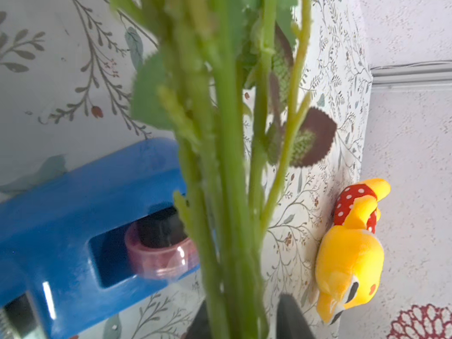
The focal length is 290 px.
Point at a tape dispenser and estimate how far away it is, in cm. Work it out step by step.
Pixel: (53, 243)
Opposite edges: (37, 186), (101, 322)
Span in pixels = √((101 - 37)² + (322 - 186)²) = 150 px
Actual span ≈ 5.7 cm
Depth = focal length × actual span / span in pixels = 290 × 5.7 / 150 = 11.0 cm
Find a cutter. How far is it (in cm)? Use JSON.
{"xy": [22, 334], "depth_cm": 8.8}
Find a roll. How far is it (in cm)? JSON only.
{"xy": [159, 254], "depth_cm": 11.9}
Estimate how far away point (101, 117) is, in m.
0.142
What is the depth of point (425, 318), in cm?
52.8
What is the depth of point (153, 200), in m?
0.125
